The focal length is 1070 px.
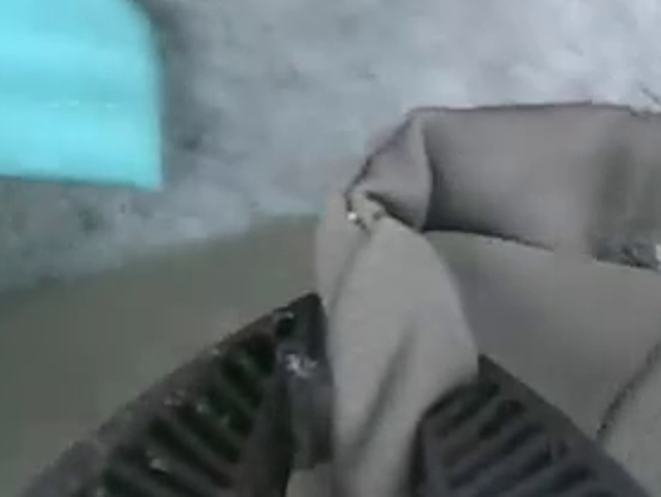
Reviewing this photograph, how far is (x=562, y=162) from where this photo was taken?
0.495 feet

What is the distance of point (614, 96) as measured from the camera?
171 millimetres

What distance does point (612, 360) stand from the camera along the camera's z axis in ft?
0.502

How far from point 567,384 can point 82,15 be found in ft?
0.270

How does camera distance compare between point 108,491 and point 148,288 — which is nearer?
point 108,491

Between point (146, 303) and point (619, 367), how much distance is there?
0.071 metres

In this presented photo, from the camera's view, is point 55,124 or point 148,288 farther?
point 148,288

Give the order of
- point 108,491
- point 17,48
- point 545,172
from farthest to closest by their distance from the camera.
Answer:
point 545,172, point 17,48, point 108,491

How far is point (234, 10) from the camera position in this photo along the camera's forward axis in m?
0.162

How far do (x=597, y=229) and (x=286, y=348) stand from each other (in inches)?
2.17

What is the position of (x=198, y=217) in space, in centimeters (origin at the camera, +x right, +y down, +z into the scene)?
(-2.0, -0.5, 16.8)

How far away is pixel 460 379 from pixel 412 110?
6.1 centimetres

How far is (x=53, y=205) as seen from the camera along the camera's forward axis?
0.542ft

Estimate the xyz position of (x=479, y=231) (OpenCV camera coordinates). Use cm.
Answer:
(2.1, -0.2, 15.1)

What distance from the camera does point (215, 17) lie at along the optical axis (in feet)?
0.533

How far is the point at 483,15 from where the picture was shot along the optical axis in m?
0.166

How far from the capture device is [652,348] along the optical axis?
154 millimetres

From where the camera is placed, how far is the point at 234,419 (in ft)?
0.374

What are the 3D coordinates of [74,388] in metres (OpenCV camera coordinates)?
(-0.038, 0.021, 0.168)

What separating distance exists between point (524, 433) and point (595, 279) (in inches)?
1.89

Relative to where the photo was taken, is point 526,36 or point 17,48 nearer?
point 17,48

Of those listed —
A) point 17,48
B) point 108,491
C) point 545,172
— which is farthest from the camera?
point 545,172

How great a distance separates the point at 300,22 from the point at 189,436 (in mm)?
77
